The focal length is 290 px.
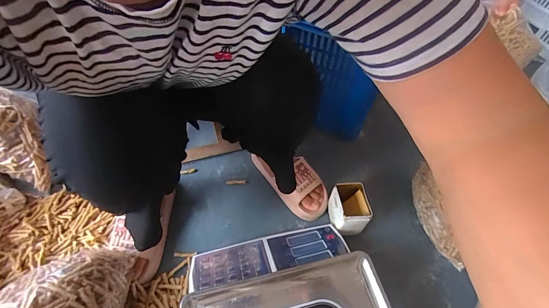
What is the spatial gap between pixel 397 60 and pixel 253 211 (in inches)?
21.86

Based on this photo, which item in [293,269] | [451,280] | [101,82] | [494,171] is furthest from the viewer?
[451,280]

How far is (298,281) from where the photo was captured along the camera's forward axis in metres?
0.514

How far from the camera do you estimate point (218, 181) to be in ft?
2.471

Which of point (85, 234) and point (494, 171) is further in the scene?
point (85, 234)

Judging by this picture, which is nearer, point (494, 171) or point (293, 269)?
point (494, 171)

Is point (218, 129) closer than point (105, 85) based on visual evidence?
No

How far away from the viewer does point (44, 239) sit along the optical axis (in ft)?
2.063

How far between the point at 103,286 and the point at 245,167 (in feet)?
1.315

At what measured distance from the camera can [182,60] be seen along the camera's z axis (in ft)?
0.922

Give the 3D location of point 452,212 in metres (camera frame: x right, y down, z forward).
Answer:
(0.135, 0.044, 0.221)

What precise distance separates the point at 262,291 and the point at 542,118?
1.469 ft

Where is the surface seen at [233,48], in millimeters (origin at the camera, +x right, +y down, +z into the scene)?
(-39, -99, 275)

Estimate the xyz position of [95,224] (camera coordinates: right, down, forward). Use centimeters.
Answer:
(-40.6, 15.9, 66.1)

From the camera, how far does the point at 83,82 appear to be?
25.6 centimetres

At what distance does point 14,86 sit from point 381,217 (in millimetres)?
701

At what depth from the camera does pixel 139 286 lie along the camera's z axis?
1.884ft

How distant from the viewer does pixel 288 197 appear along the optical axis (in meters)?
0.709

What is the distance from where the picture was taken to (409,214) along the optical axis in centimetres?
69.7

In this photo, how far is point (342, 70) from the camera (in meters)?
0.692

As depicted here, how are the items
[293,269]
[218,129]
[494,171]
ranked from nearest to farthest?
[494,171] → [293,269] → [218,129]

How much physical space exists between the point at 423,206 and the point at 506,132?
1.577 ft

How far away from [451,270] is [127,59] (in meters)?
0.718
